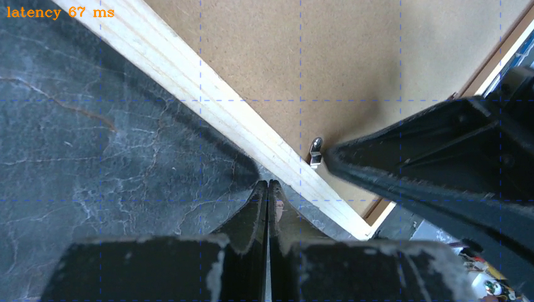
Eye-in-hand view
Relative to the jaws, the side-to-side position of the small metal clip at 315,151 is 27 millimeters to the right.
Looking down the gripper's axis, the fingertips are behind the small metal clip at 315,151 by 18 millimeters.
